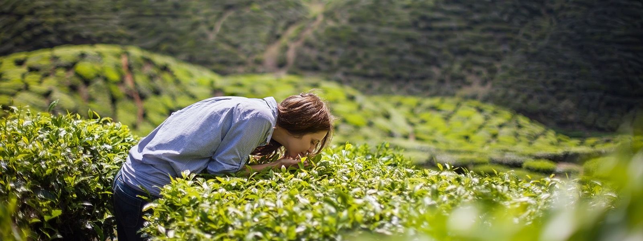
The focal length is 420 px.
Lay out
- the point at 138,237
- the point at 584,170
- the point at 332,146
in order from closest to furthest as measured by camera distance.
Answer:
the point at 584,170, the point at 138,237, the point at 332,146

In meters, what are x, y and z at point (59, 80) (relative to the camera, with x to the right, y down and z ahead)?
(-6.26, -0.95, 9.98)

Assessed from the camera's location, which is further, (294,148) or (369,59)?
(369,59)

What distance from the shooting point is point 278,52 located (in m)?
18.5

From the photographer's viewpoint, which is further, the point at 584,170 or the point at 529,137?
the point at 529,137

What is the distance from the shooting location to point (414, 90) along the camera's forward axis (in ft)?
55.8

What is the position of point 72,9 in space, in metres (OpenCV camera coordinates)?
(-10.83, -4.82, 18.20)

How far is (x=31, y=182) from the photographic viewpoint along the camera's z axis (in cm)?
218

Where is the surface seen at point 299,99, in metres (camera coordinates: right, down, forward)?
(-0.12, -0.11, 2.21)

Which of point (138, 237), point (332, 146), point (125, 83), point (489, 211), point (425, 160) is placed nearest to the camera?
point (489, 211)

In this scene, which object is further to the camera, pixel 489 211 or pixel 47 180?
pixel 47 180

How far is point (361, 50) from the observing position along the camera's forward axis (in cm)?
1866

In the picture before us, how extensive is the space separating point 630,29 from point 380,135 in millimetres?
13375

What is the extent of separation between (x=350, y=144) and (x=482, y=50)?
17.5m

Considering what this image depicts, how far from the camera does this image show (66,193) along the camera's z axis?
7.90 feet

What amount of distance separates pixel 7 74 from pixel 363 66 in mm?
12287

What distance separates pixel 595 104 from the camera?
15.6 metres

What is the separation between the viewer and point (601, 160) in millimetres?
6727

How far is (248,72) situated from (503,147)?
33.4ft

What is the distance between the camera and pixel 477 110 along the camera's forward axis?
1506 centimetres

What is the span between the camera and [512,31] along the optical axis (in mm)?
19219

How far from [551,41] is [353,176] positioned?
1930cm

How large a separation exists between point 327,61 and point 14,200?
17.0 m
